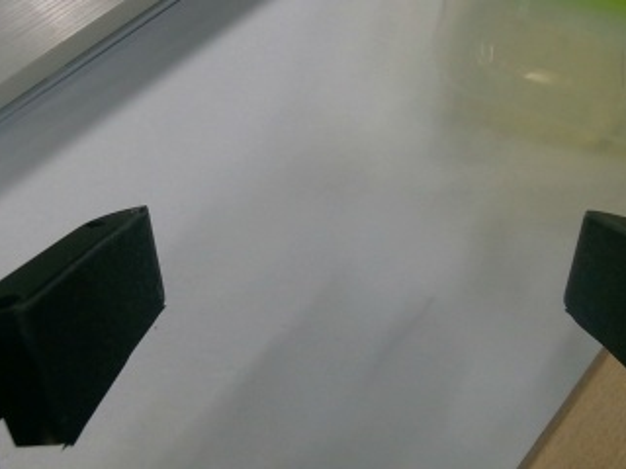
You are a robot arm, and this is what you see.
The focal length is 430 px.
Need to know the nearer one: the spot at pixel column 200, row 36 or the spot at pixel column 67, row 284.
The spot at pixel column 67, row 284
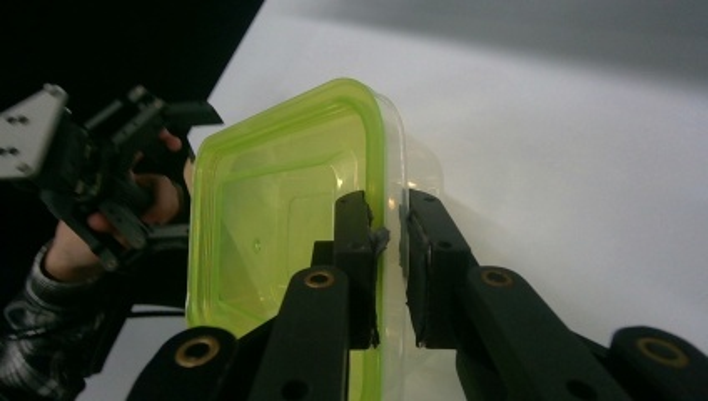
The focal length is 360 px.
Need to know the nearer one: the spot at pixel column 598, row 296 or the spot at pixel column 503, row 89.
The spot at pixel column 598, row 296
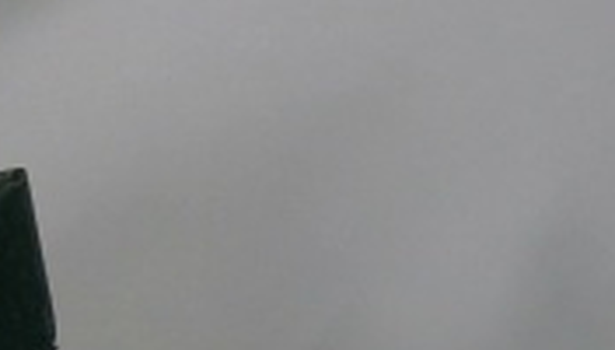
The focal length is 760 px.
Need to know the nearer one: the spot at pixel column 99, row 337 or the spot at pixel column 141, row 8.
The spot at pixel column 99, row 337
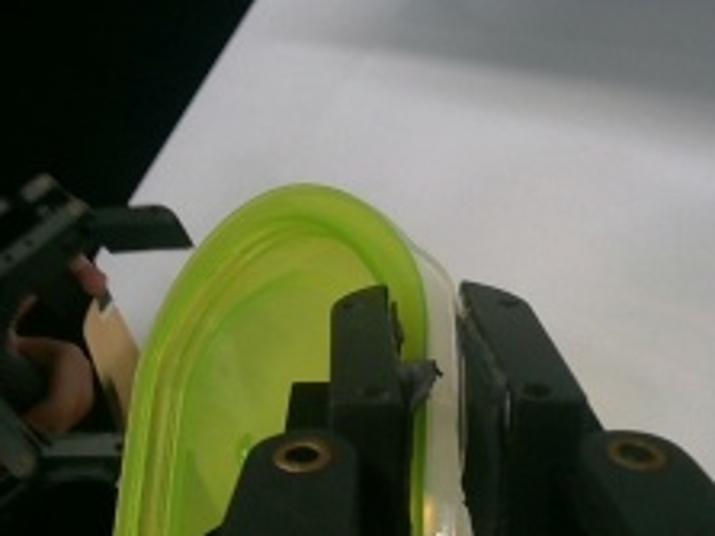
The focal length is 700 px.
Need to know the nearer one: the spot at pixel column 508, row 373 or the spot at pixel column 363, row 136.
The spot at pixel column 508, row 373
